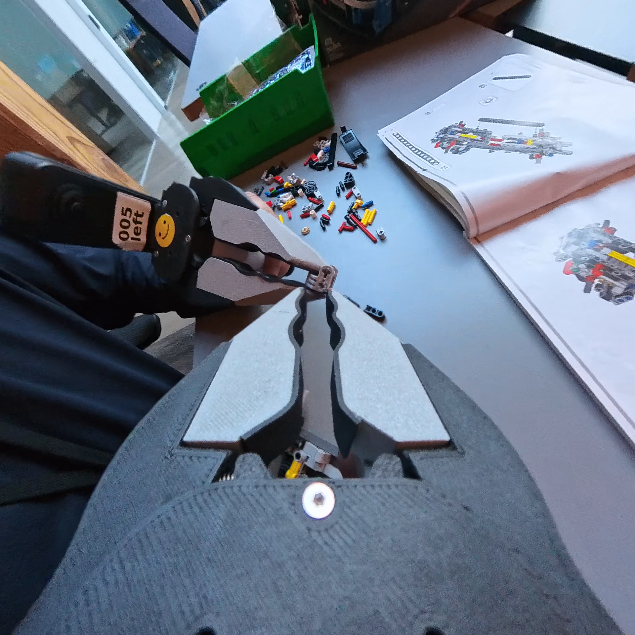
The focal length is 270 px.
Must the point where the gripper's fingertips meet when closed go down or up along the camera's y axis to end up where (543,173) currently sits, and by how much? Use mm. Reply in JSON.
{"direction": "up", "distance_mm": 114}

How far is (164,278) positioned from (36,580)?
8.92 inches

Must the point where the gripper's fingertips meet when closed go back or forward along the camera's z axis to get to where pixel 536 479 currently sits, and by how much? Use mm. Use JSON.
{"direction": "forward", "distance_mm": 23}

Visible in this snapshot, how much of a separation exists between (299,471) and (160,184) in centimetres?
349.2

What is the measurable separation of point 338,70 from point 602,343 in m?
0.70

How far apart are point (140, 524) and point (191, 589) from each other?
0.02m

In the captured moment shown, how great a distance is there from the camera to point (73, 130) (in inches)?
31.65

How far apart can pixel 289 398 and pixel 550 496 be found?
0.20 m

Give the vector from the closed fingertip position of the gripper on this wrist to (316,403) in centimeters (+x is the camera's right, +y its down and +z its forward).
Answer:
(-0.1, 10.0, 11.1)

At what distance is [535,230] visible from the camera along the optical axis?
0.24 metres

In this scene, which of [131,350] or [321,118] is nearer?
[131,350]

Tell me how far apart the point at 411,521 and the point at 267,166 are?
1.925 ft

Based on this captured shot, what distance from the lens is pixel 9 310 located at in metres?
0.26

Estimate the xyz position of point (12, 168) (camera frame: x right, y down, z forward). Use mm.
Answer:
(-153, -75, 133)

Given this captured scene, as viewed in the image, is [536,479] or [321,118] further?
[321,118]

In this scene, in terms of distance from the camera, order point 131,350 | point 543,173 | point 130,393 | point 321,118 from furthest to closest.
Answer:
point 321,118
point 131,350
point 130,393
point 543,173

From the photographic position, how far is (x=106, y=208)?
0.18m

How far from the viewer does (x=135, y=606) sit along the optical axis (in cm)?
3.8

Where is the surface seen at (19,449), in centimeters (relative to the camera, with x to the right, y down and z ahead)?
(-24.4, 10.8, 21.8)

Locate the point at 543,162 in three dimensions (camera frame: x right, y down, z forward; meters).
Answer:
(0.207, -0.141, 0.244)

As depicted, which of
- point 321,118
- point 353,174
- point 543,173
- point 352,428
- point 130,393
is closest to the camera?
point 352,428

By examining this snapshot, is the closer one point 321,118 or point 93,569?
point 93,569

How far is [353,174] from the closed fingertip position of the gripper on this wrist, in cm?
32.5

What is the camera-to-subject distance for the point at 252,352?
91mm

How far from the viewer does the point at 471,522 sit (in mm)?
47

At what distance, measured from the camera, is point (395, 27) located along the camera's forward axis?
51.4 centimetres

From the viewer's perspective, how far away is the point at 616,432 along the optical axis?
6.68 inches
